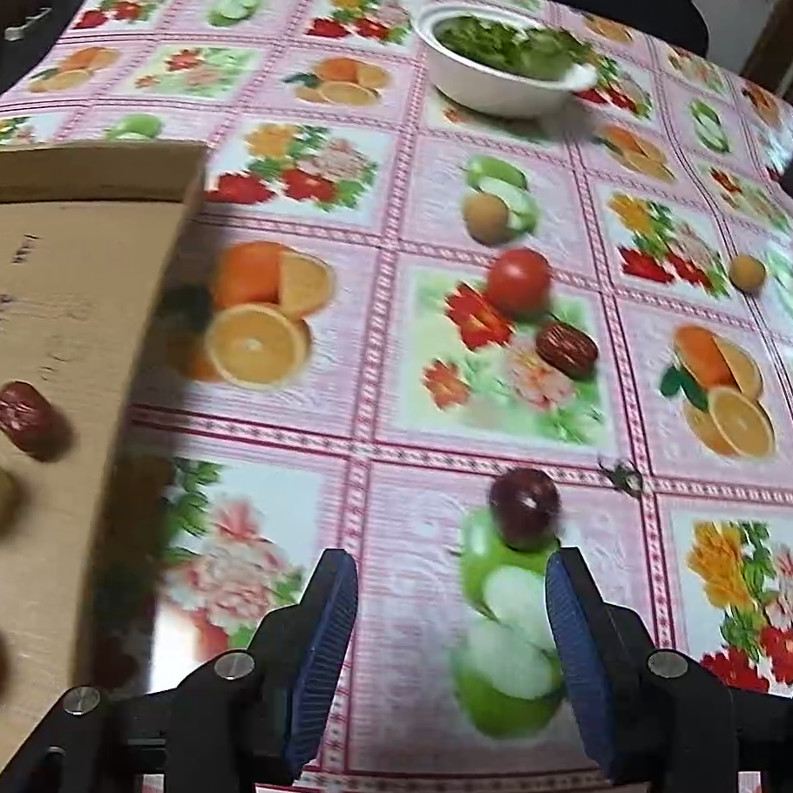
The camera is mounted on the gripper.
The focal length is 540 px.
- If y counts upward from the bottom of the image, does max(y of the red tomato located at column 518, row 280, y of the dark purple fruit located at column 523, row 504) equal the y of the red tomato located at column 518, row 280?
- yes
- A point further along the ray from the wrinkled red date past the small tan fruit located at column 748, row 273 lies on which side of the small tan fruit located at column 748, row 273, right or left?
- right
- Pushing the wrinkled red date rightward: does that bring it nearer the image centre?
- no
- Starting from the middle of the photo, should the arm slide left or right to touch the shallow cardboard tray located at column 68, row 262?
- left
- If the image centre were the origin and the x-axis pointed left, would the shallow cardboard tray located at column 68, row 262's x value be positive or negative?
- positive
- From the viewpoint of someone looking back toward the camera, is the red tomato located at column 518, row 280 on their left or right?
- left
